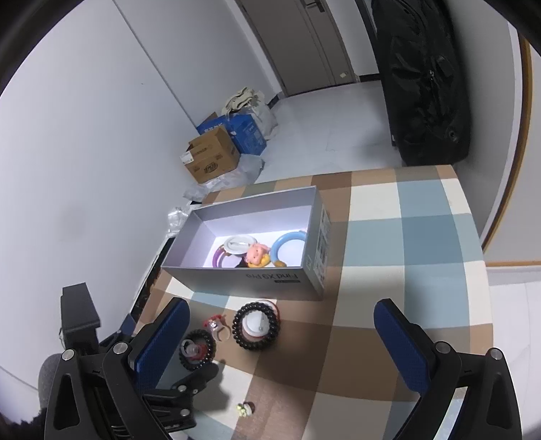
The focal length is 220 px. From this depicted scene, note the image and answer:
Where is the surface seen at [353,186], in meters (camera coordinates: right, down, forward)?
(0.113, -0.047, 0.285)

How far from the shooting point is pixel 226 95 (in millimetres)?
1554

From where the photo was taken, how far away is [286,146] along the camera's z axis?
1.396m

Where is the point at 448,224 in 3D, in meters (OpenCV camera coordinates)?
(0.188, 0.001, 0.179)

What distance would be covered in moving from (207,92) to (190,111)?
26.3 cm

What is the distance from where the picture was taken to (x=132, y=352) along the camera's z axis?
0.059 meters

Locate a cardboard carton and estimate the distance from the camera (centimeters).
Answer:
(212,159), 112.8 centimeters

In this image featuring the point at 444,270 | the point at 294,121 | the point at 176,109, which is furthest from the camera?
the point at 294,121

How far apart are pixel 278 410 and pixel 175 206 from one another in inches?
46.70

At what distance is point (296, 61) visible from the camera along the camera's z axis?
192.9 cm

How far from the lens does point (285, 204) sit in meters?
0.247

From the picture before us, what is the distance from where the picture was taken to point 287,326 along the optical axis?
0.631 ft

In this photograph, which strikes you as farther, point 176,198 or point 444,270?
point 176,198

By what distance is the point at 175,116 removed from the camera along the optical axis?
3.790ft

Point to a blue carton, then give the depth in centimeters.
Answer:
(246, 130), 131.4 centimeters

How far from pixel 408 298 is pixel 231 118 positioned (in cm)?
142.8

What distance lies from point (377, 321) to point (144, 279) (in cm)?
113.9

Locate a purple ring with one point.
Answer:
(220, 258)

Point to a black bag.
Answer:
(424,77)

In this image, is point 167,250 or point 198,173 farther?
point 198,173

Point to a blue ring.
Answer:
(289, 247)

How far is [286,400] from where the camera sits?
141 millimetres
